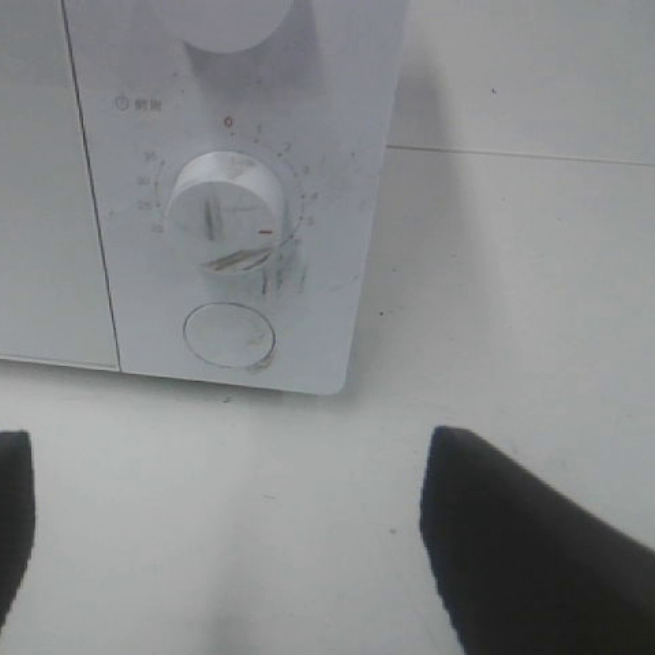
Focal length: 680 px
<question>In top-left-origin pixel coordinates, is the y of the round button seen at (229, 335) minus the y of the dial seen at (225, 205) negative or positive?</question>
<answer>positive</answer>
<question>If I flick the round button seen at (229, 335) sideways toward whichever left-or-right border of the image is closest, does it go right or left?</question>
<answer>left</answer>
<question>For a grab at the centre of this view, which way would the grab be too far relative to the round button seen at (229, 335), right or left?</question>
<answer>right</answer>
